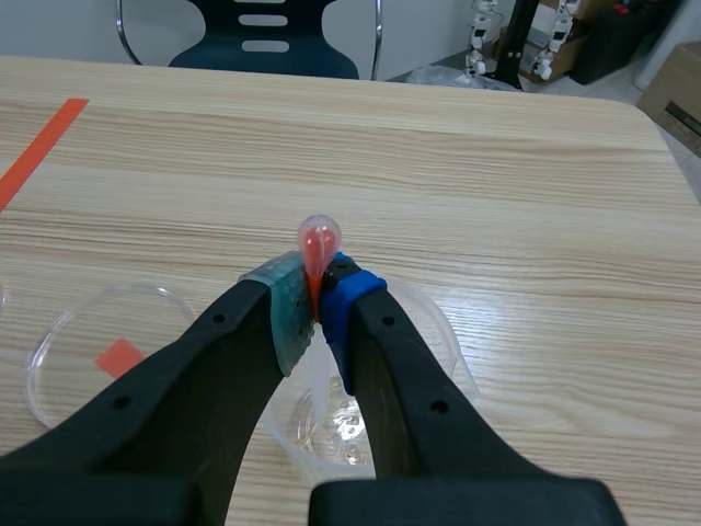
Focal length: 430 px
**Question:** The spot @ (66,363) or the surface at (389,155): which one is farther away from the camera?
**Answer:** the surface at (389,155)

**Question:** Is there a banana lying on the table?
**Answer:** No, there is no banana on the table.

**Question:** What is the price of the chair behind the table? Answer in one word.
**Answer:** Unknown

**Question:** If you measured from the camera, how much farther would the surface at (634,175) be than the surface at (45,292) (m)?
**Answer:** 0.077 meters

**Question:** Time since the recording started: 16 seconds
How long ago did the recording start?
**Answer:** The recording started 16 seconds ago.

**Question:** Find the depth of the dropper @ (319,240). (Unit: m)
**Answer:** 0.114 meters

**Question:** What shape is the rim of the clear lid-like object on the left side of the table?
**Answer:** Its rim is round.

